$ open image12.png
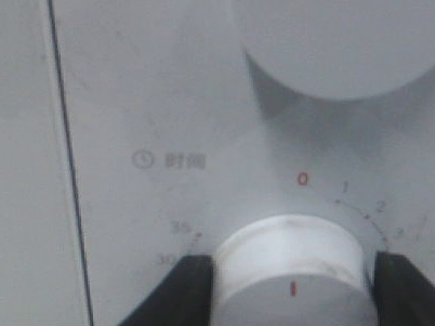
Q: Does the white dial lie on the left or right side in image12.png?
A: right
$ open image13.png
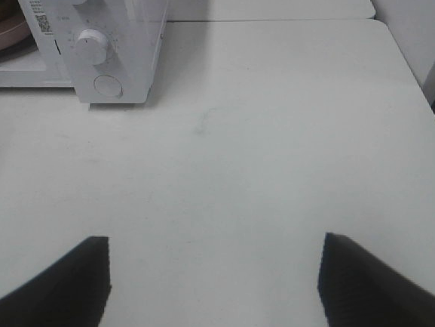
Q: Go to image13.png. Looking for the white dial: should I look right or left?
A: left
